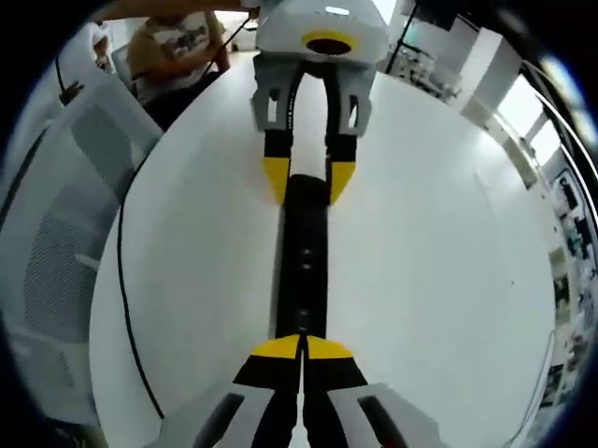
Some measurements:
i need the depth for pixel (178, 376)
Answer:
113 mm
Depth reading at pixel (161, 312)?
Answer:
133 mm
How distant is pixel (178, 376) from pixel (221, 229)?
Answer:
140 mm
Find the distance between pixel (221, 229) and the camera.
Answer:
169 mm
How far is pixel (232, 253) from me, looking through this camera?
Answer:
162 mm
How far from the camera would you say pixel (459, 268) is?
Answer:
181 mm
I'd like to know the distance between pixel (161, 312) and pixel (193, 153).
Answer:
184 mm
